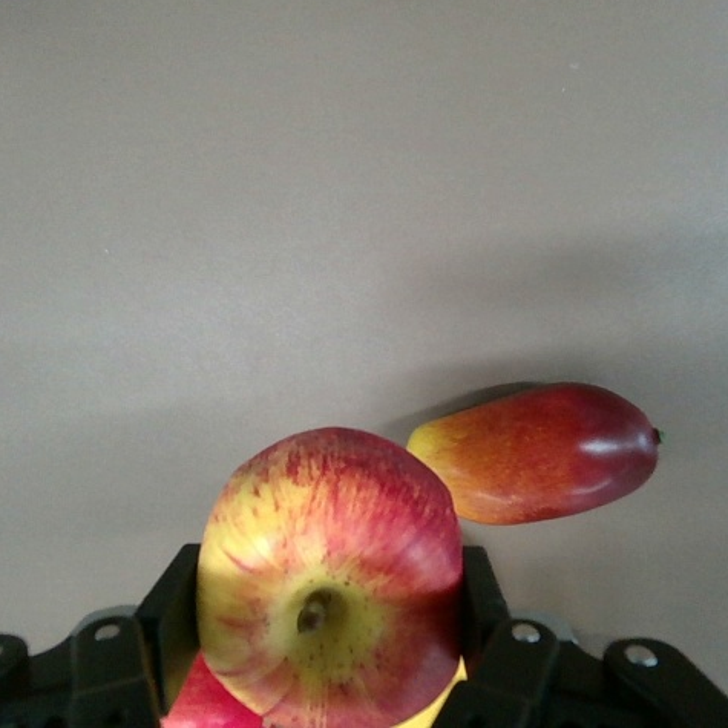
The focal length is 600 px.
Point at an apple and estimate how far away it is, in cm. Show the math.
Location: (331, 555)
Edge pixels: (198, 577), (460, 577)
Span in the image = 460 - 198 = 262 px
Physical span ≈ 6.0 cm
Depth = focal length × physical span / span in the image = 600 × 6.0 / 262 = 13.7 cm
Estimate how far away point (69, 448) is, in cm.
35.7
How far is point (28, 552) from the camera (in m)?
0.367
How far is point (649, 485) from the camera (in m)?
0.328
